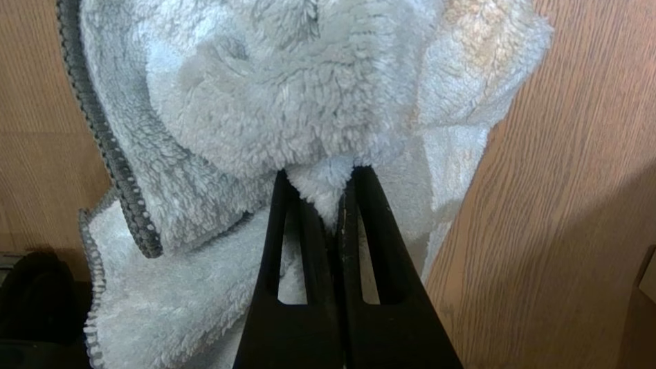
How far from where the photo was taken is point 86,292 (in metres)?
0.524

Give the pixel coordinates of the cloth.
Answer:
(286,68)

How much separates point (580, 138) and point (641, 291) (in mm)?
240

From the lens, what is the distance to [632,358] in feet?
2.081

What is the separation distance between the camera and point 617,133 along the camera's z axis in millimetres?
489

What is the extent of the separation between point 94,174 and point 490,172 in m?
0.427

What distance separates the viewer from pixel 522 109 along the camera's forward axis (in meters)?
0.466

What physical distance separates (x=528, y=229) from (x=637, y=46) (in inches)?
8.31

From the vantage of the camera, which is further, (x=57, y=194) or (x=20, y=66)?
(x=57, y=194)

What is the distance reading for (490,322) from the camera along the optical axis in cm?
58.4

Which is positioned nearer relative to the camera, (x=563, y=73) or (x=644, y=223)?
(x=563, y=73)

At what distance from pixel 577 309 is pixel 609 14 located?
1.163 ft

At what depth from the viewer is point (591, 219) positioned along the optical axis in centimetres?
53.1

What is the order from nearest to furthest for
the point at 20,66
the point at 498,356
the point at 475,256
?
the point at 20,66
the point at 475,256
the point at 498,356

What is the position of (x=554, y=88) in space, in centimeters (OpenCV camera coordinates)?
(22.2, -9.5, 46.0)

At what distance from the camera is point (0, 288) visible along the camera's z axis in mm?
401

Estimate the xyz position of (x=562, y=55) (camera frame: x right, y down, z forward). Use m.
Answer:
(0.223, -0.125, 0.446)

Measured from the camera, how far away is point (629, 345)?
0.624 m
